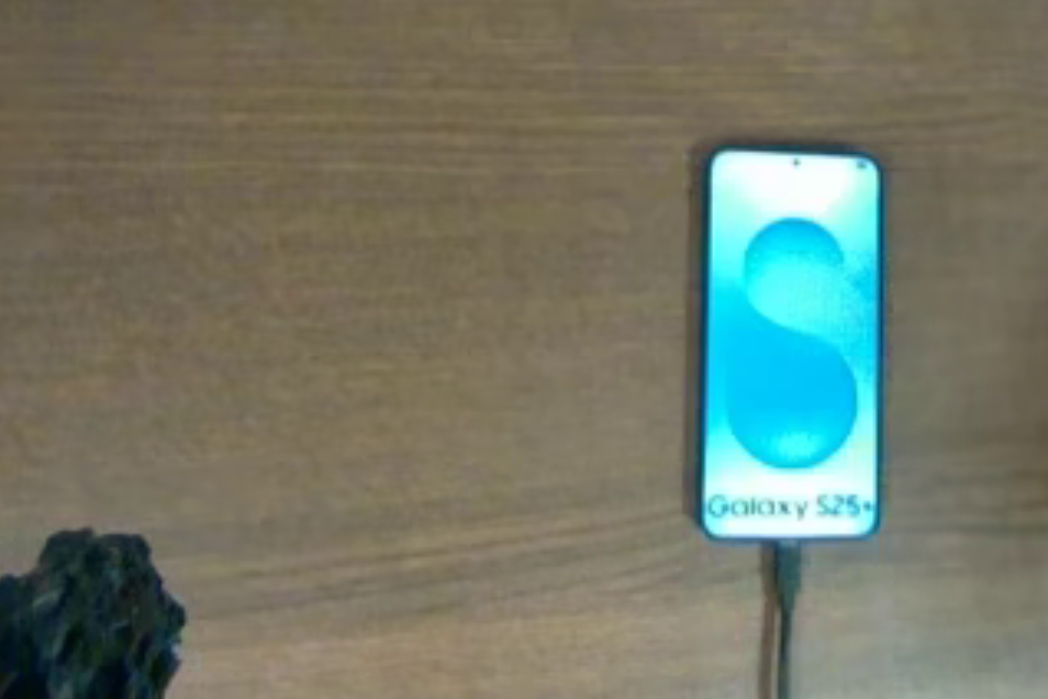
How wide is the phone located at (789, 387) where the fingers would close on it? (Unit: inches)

Something like 2.9 inches.

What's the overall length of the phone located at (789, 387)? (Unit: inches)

I make the phone located at (789, 387) about 6.2 inches.

